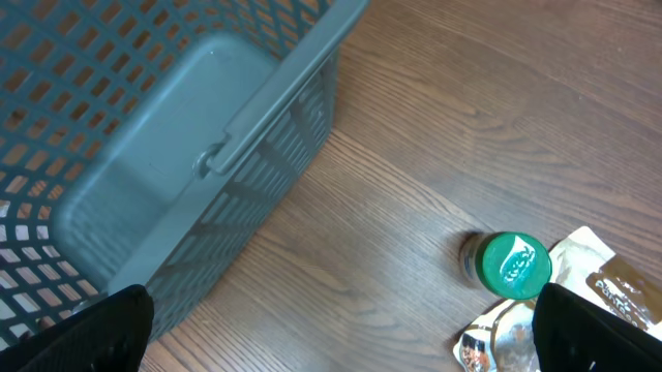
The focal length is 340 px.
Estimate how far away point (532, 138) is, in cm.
42.6
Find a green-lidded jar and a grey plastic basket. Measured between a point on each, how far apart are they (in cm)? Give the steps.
Green-lidded jar: at (504, 257), depth ≈ 32.3 cm
Grey plastic basket: at (167, 107), depth ≈ 44.2 cm
Offset across the image ≈ 42.2 cm
Depth offset = 44.2 - 32.3 = 11.9 cm
Distance = √(offset across the image² + depth offset²) = √(42.2² + 11.9²) = 43.8 cm
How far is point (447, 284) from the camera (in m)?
0.407
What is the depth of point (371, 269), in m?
0.418
